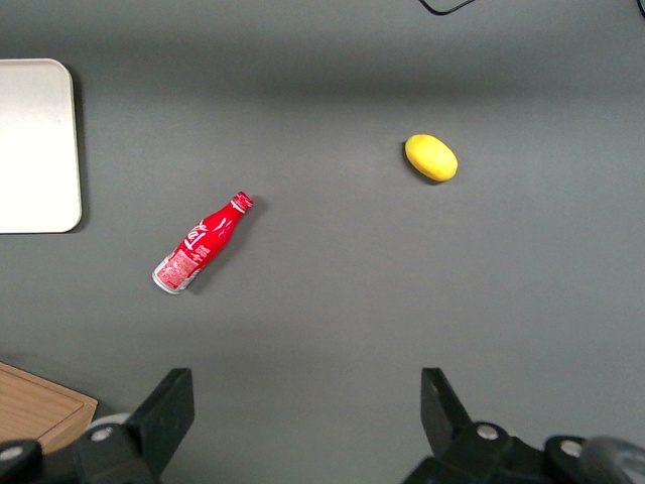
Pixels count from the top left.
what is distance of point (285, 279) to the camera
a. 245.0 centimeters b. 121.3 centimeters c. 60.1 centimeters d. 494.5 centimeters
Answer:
c
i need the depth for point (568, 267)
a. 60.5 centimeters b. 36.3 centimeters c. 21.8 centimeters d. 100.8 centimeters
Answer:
a
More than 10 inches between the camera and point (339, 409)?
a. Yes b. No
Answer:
a
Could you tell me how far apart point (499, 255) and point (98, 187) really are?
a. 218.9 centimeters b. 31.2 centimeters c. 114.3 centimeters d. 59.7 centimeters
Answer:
d
